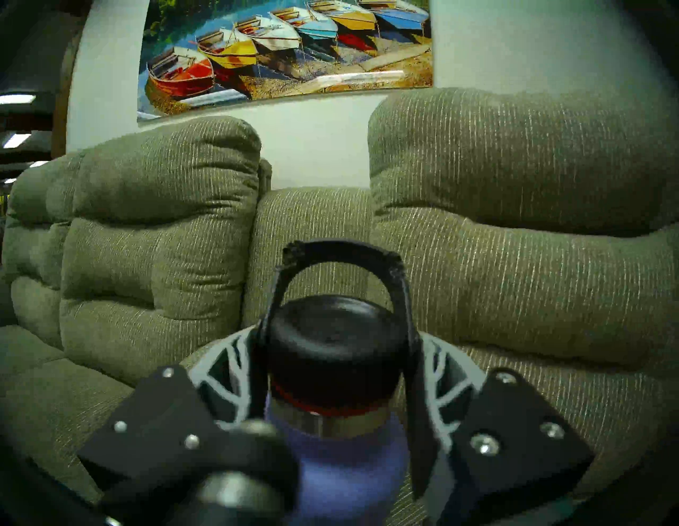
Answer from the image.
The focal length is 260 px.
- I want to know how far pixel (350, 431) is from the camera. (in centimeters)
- Roughly 8.3 centimeters from the viewpoint.
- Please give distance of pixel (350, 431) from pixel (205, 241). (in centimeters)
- I get 54.2 centimeters.
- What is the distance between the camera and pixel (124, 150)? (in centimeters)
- Around 56.0 centimeters.
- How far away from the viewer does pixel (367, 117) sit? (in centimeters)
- 80.2 centimeters.
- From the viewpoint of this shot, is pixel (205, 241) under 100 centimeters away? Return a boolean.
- true
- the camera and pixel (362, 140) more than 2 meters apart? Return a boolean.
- false
